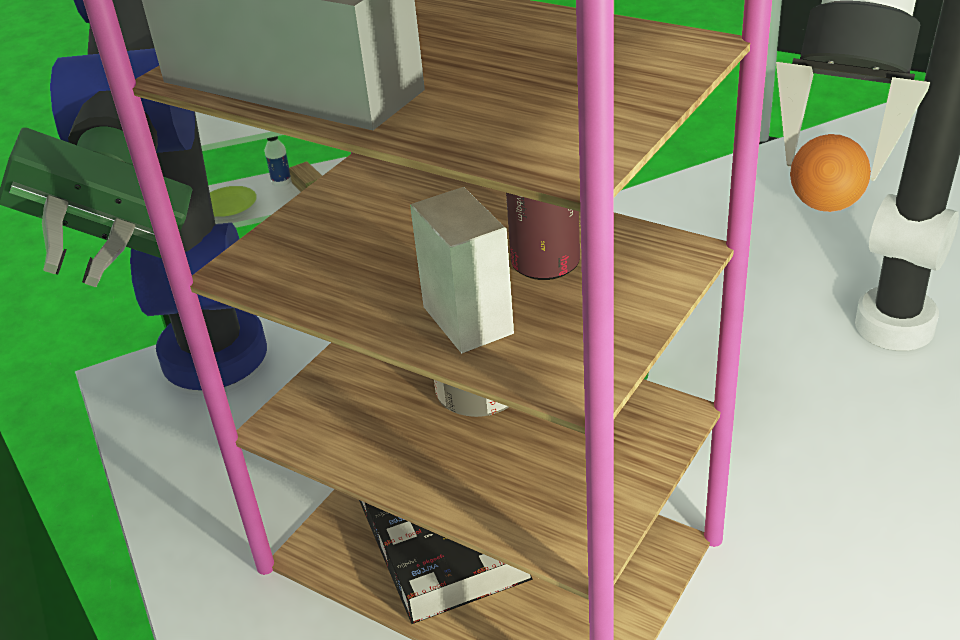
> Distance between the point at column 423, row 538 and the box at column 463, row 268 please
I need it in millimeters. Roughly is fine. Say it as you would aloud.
Three hundred ninety millimetres.
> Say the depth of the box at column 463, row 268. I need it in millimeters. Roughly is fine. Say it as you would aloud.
Seven hundred thirty-five millimetres.
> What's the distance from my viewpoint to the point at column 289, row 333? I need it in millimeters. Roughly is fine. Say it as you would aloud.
One thousand three hundred seventy millimetres.
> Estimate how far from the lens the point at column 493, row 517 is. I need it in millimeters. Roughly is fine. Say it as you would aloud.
Eight hundred seventy-nine millimetres.
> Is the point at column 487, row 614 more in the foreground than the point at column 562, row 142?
No.
